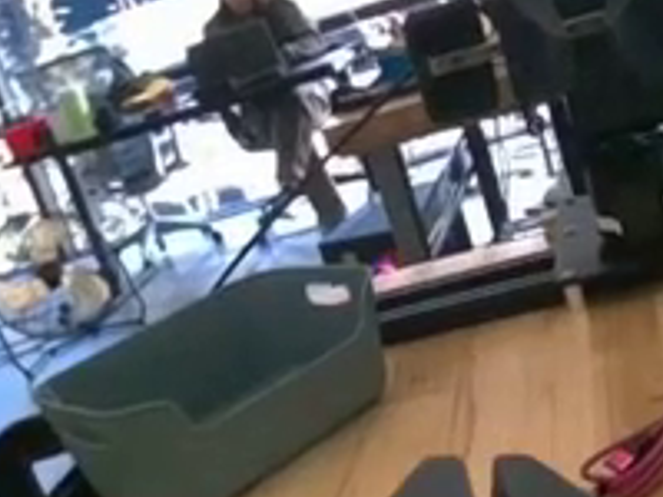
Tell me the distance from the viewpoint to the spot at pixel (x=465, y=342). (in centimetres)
73.9 cm from the camera.
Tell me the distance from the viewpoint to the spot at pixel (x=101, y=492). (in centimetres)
64.8 cm from the camera.
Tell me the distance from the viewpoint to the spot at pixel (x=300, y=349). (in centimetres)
76.7 cm from the camera.
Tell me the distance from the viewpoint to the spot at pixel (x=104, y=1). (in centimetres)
466.9 cm from the camera.
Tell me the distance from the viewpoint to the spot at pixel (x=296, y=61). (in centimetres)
379.0 cm from the camera.
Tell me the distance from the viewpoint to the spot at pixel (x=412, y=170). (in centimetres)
218.6 cm from the camera.
